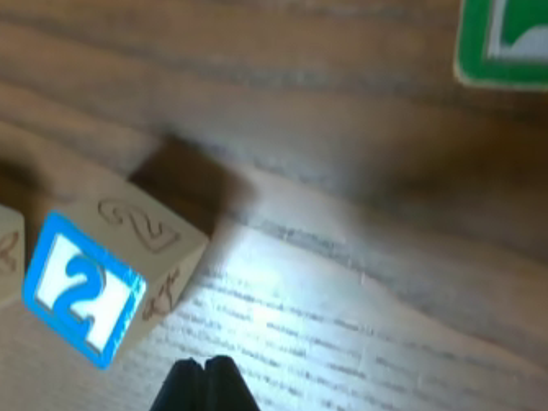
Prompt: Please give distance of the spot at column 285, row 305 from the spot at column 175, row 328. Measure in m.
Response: Approx. 0.035 m

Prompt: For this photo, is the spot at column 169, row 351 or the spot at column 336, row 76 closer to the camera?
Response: The spot at column 336, row 76

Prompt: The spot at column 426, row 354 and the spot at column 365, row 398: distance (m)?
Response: Approx. 0.020 m

